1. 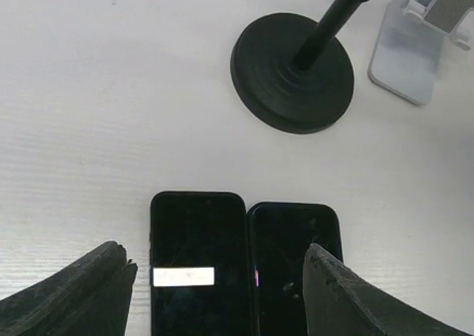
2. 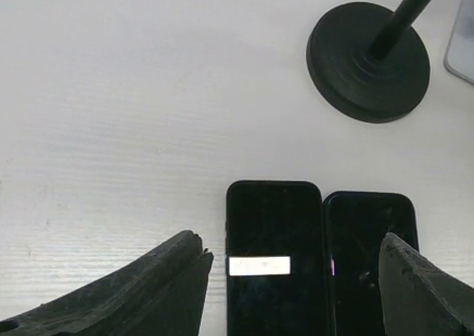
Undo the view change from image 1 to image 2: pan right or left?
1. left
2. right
2. right
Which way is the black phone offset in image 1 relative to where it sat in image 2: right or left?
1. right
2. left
2. left
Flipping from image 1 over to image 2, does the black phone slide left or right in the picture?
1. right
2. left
1. right
